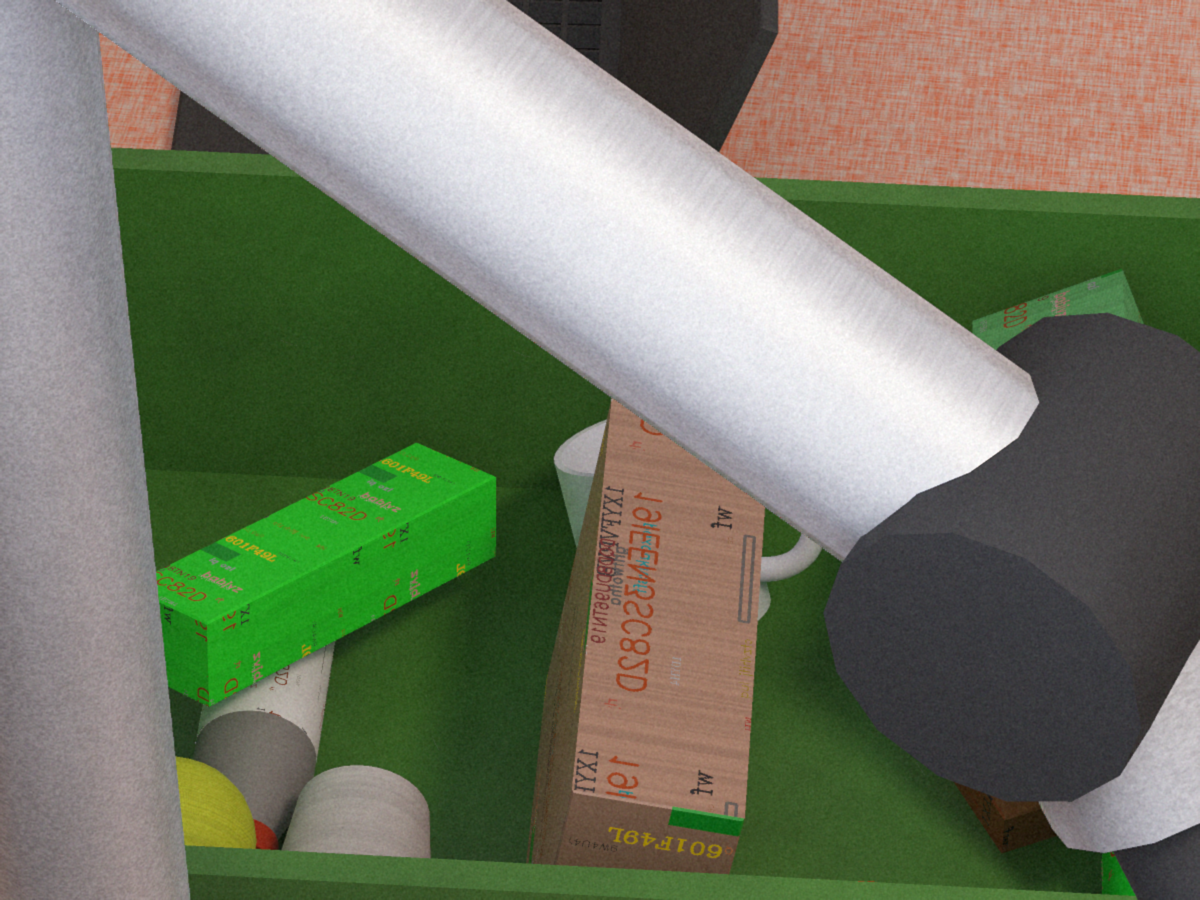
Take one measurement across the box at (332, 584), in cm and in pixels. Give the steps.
Physical size ≈ 5.7 cm
Opposite edges: (293, 504), (355, 629)
Size in the image = √((355 − 293)² + (629 − 504)²) = 140 px
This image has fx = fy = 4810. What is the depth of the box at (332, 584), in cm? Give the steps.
Distance = focal length × physical size / size in the image = 4810 × 5.7 / 140 = 195.8 cm
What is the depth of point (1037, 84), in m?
2.287
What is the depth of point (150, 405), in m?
2.055
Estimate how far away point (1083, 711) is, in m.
1.204
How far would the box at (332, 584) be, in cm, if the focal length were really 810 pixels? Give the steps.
Distance = focal length × physical size / size in the image = 810 × 5.7 / 140 = 33.0 cm
